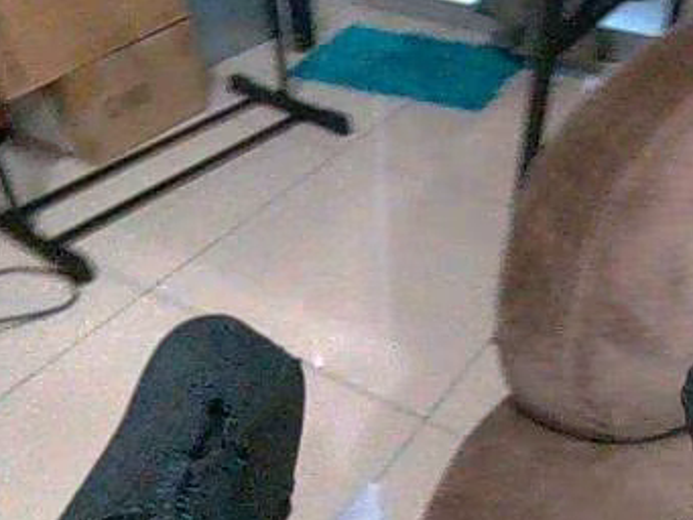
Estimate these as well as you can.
Query: please estimate depth for pixel (141, 516)
A rough figure will do. Tell me briefly.
Result: About 6cm.
Query: So how far away from us is pixel (446, 405) in this picture? A rough figure will do. Tell me briefly.
Result: The camera is 121cm from pixel (446, 405).
Query: For pixel (639, 68) and pixel (216, 510), which is farther from the camera? Tell me briefly.
Result: Pixel (639, 68) is further.
Query: If I'm looking through this camera, how far away is pixel (649, 120)? A rough figure will do. Tell me briefly.
Result: It's roughly 57cm from the lens.
Query: Measure pixel (141, 516) to pixel (649, 120), straight line. A rough figure will do. Tell me briefly.
Result: Just about 57cm.
